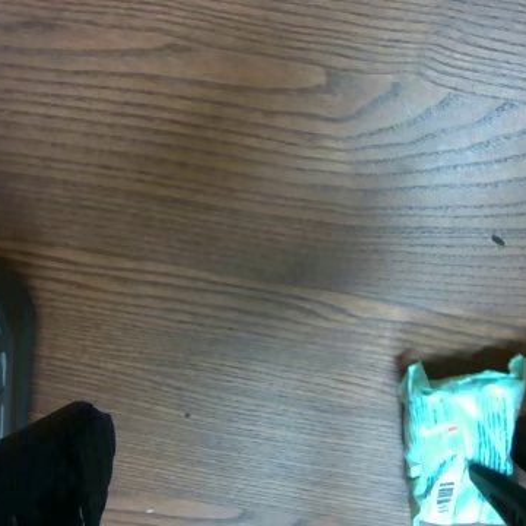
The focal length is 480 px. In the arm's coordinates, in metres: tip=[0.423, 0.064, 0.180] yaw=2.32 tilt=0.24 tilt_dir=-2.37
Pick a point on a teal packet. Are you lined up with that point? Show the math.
Teal packet: at (463, 408)
Going straight down, the gripper lands at: (333, 255)
Gap right in the picture ~ 0.075 m
Gap up in the picture ~ -0.082 m
Picture right, in the arm's axes = (cos(yaw), sin(yaw)) = (cos(2.32), sin(2.32)) = (-0.681, 0.732)
Picture up, in the arm's axes = (-sin(yaw), cos(yaw)) = (-0.732, -0.681)
Move = gap right * picture right + gap up * picture up = 0.075 * (-0.681, 0.732) + (-0.082) * (-0.732, -0.681) = (0.009, 0.111) m
New position = tip + move = (0.423, 0.064) + (0.009, 0.111) = (0.432, 0.175) m
Distance to move = sqrt(0.009**2 + 0.111**2) = 0.111 m
Lined up (within 0.02 m)? 0.111 >= 0.02, so no
